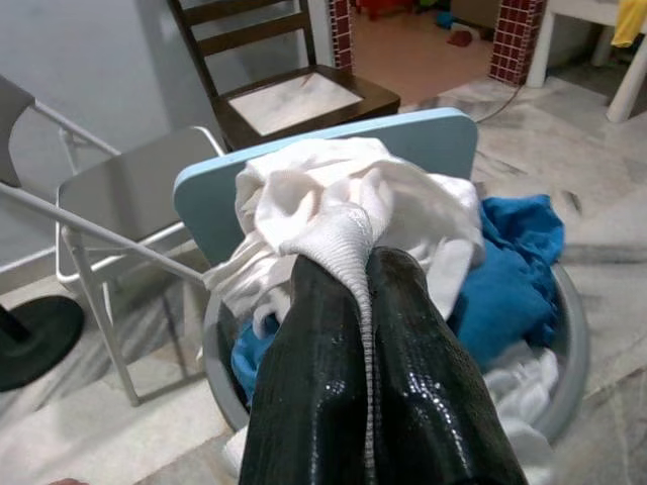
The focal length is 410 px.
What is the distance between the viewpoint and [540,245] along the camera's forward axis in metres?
0.37

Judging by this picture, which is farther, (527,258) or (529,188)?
(529,188)

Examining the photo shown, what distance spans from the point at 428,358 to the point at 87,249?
75.8 centimetres

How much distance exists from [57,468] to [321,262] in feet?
3.50

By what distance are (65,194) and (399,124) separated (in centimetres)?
76.1

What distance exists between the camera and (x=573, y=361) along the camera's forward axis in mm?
307

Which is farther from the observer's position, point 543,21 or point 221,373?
point 543,21

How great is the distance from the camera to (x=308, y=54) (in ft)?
3.82

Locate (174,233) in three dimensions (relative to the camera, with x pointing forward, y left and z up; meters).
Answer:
(0.759, 0.278, 0.015)

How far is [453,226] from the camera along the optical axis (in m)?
0.30

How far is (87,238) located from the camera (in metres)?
0.69

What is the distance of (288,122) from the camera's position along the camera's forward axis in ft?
3.09

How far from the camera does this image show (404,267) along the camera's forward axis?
7.9 centimetres

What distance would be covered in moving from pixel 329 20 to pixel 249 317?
1149 mm

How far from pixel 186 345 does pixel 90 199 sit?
1.340 feet

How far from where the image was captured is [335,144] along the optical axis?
32.6 cm

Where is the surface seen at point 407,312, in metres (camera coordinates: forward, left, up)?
(0.068, -0.014, -0.012)

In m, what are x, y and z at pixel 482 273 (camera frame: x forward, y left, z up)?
(0.306, -0.118, -0.023)

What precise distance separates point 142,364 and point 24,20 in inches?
32.61

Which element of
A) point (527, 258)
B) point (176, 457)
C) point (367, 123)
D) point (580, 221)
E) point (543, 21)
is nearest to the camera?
point (527, 258)

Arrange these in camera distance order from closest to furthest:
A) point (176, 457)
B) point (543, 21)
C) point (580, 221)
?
point (176, 457) → point (580, 221) → point (543, 21)

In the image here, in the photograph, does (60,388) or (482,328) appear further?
(60,388)

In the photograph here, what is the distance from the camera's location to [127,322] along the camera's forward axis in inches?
43.14
